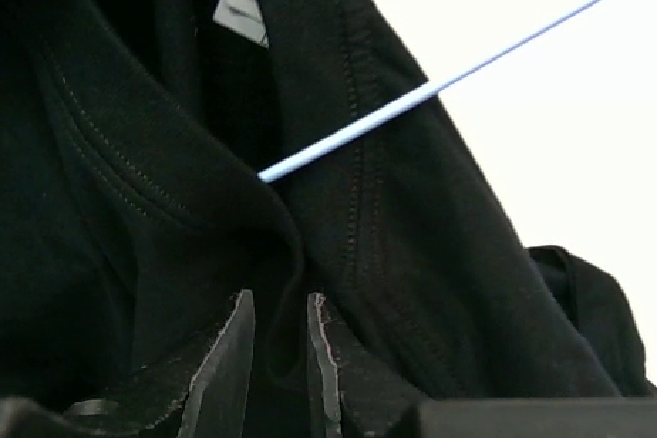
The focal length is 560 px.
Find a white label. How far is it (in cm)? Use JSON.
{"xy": [236, 13], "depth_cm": 14.2}
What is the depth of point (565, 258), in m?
0.36
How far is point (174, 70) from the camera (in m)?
0.14
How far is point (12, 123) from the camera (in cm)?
14.4
